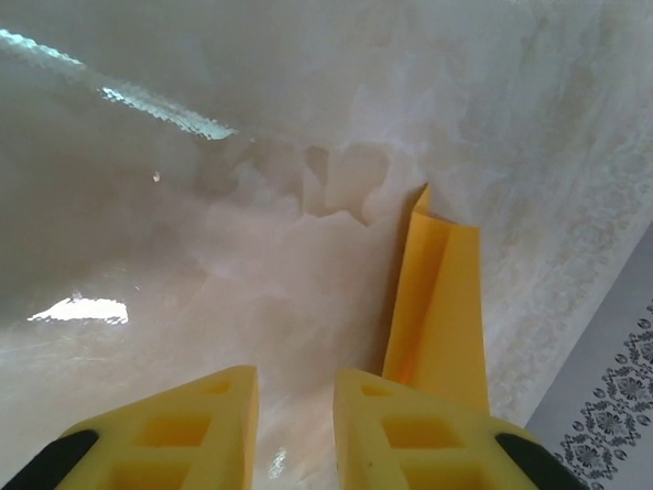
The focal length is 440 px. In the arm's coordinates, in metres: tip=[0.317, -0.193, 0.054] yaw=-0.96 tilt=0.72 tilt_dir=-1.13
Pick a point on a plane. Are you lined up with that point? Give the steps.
Plane: at (438, 303)
Spot straight below the gripper: (199, 291)
Offset right in the picture ≈ 0.096 m
Offset up in the picture ≈ -0.045 m
Picture right, in the arm's axes = (cos(yaw), sin(yaw)) = (cos(-0.96), sin(-0.96)) = (0.574, -0.819)
Picture up, in the arm's axes = (-sin(yaw), cos(yaw)) = (0.819, 0.574)
Move = offset right * picture right + offset up * picture up = 0.096 * (0.574, -0.819) + (-0.045) * (0.819, 0.574) = (0.018, -0.104) m
New position = tip + move = (0.317, -0.193) + (0.018, -0.104) = (0.335, -0.297) m
Distance to move = sqrt(0.018^2 + (-0.104)^2) = 0.106 m
Lined up (within 0.02 m)? 0.106 >= 0.02, so no
